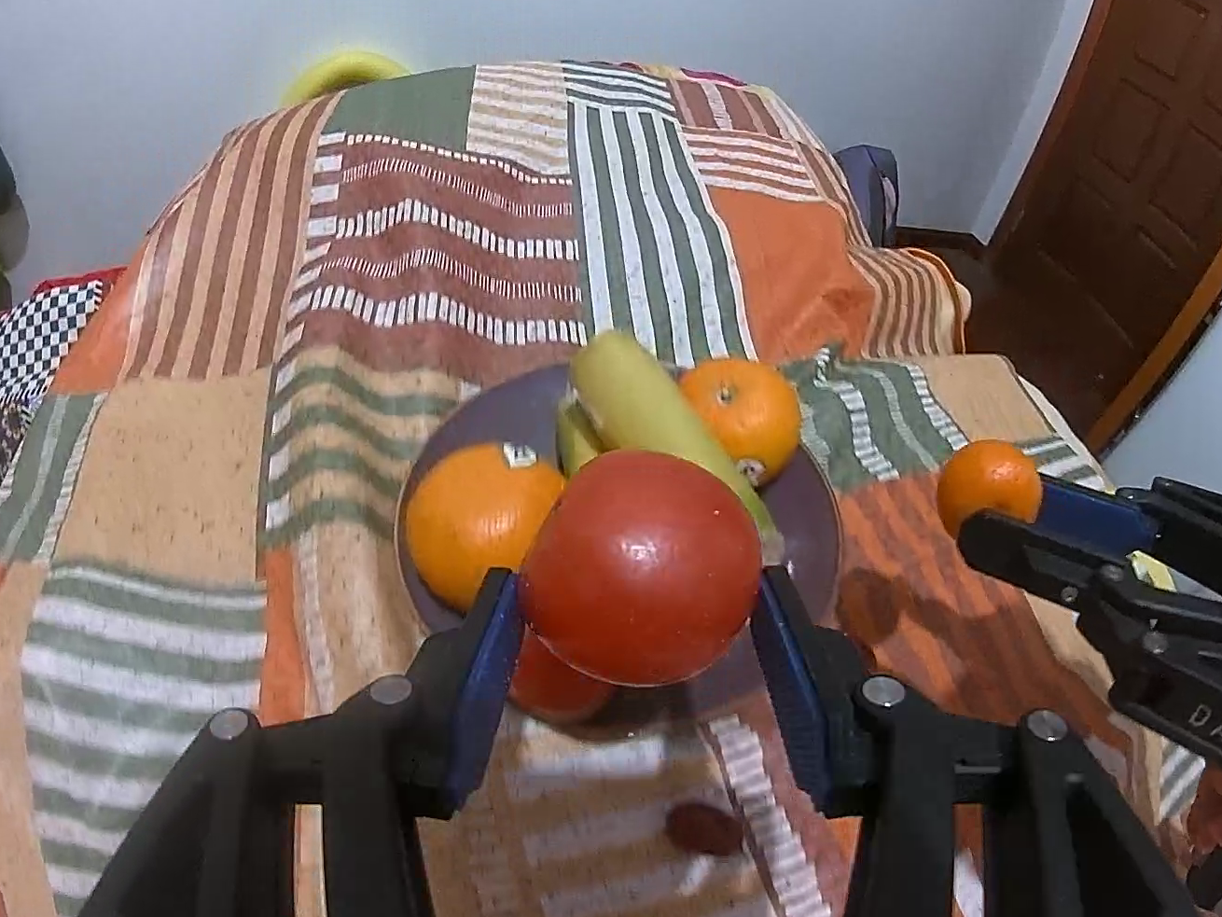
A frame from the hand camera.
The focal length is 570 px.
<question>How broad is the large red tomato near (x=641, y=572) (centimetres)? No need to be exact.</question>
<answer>The large red tomato near (x=641, y=572): about 4 centimetres.</answer>
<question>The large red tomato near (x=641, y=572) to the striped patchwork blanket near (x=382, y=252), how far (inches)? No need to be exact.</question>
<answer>Approximately 11 inches.</answer>
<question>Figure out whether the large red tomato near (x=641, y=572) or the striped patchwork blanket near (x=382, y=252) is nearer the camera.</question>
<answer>The large red tomato, by the look of it.</answer>
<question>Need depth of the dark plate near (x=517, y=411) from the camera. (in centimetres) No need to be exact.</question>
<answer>Depth: 27 centimetres.</answer>
